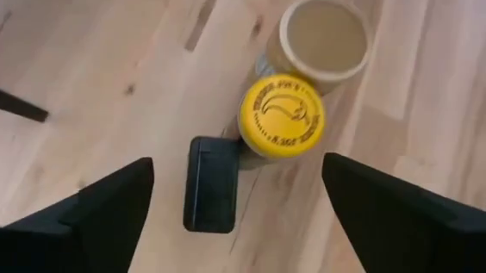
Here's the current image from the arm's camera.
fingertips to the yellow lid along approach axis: 5 cm
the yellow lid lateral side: right
